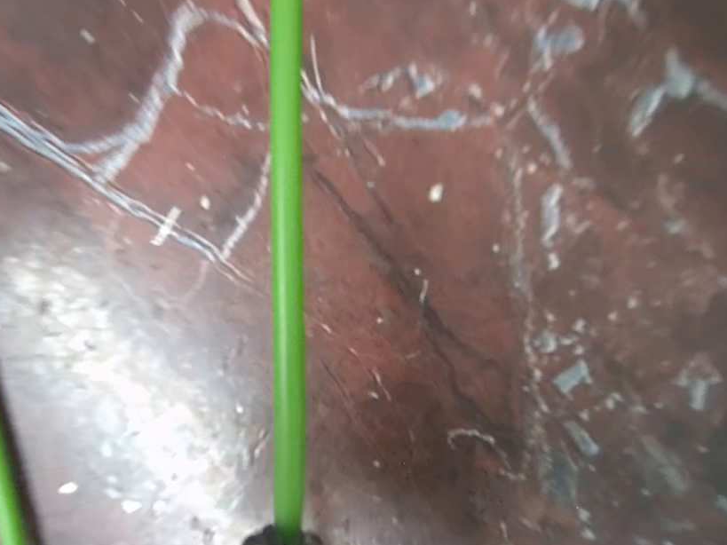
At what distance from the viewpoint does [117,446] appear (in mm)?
133

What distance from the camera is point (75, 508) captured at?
0.134m

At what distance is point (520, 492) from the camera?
134mm

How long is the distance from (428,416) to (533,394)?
2.2 cm

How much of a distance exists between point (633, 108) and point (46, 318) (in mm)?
133

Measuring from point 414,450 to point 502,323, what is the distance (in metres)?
0.031

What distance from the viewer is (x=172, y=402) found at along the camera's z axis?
0.433ft

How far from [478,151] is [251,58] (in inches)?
2.03

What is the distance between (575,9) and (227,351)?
0.098 meters

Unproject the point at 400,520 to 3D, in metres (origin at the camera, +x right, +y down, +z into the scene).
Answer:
(0.007, 0.049, 0.135)

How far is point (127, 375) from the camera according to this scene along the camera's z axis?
0.431 feet

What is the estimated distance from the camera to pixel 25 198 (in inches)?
5.01

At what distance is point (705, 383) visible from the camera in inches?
5.23

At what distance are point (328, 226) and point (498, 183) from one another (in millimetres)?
36

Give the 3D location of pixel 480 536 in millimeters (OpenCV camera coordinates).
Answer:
(23, 51, 135)

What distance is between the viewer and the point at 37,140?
126mm

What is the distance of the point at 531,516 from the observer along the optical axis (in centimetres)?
13.5

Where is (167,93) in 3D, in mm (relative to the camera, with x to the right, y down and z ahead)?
(-44, -37, 125)
